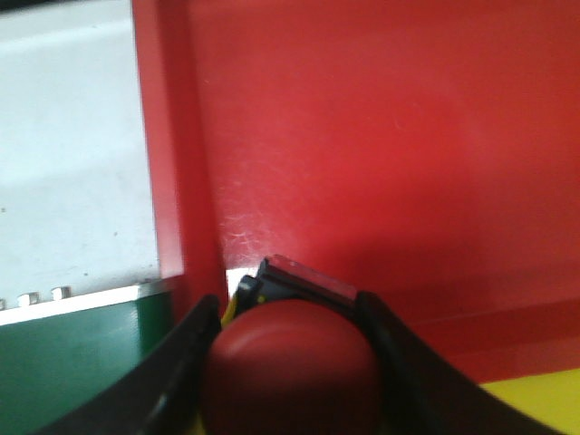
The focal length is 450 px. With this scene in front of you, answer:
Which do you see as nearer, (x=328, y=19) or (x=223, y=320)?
(x=223, y=320)

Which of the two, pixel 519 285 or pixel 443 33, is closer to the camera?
pixel 519 285

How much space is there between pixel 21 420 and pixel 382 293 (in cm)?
16.9

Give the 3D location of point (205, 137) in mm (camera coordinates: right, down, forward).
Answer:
(-46, -39, 251)

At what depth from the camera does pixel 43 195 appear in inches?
10.03

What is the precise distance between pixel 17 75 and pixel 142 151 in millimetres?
90

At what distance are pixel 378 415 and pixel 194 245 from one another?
150mm

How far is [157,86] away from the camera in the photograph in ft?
0.747

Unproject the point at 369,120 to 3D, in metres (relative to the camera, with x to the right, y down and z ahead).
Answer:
(0.046, -0.048, 0.251)

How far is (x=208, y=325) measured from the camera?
9.6cm

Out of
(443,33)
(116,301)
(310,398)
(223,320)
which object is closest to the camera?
(310,398)

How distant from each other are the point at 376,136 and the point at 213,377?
0.191 meters

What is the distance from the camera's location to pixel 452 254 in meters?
0.237

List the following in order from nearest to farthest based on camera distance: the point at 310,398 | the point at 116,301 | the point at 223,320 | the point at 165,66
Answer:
the point at 310,398
the point at 223,320
the point at 116,301
the point at 165,66

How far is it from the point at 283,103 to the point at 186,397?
20.1 centimetres

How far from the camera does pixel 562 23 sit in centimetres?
25.1

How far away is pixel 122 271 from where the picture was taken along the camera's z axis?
0.244m

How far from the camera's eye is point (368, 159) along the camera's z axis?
9.75 inches

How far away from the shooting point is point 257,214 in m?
0.245

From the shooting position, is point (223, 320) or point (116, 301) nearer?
point (223, 320)

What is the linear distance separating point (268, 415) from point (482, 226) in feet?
0.634

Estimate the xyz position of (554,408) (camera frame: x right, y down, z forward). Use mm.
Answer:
(133, 100, 224)

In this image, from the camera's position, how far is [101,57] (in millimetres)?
265
